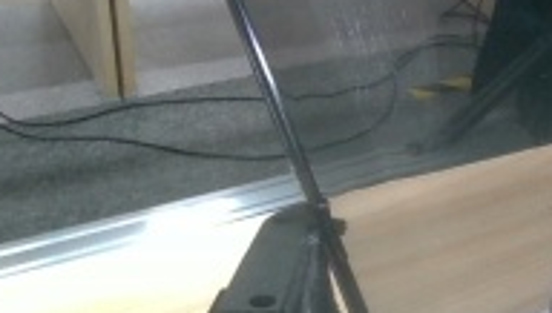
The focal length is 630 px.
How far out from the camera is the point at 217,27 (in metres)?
1.721

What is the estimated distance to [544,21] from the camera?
17.0 cm

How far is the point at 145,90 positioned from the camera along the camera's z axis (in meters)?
1.476

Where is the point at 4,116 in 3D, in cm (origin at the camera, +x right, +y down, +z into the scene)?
(-53.0, -7.5, 136.1)

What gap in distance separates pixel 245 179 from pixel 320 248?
1.184m

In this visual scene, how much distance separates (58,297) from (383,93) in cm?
15.4

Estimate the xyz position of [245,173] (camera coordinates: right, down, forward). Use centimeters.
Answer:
(-5.6, 3.6, 129.7)

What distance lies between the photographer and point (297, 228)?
0.102 meters

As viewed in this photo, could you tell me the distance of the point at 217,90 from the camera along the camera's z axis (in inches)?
59.30

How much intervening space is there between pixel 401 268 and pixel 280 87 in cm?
4.7

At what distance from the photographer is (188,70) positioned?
155.6 centimetres

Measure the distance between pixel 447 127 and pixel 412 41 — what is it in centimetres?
2.6

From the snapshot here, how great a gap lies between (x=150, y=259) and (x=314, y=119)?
0.144 m

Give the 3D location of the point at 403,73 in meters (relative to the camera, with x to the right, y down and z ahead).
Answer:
(0.032, -0.021, 0.156)

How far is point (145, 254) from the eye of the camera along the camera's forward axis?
0.849 ft

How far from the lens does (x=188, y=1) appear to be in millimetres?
1800

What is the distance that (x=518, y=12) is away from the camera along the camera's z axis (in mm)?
171
